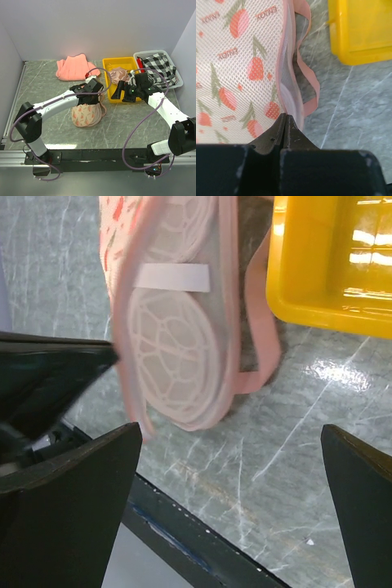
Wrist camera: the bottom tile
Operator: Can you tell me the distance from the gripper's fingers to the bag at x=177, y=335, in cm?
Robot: 18.3 centimeters
